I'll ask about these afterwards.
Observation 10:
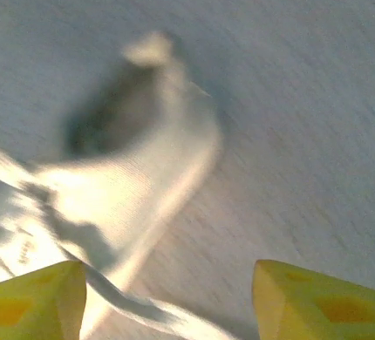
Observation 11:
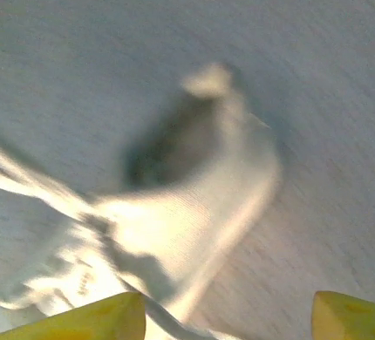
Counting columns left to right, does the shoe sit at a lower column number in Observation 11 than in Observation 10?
No
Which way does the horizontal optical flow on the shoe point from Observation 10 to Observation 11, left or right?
Right
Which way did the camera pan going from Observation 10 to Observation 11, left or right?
Left
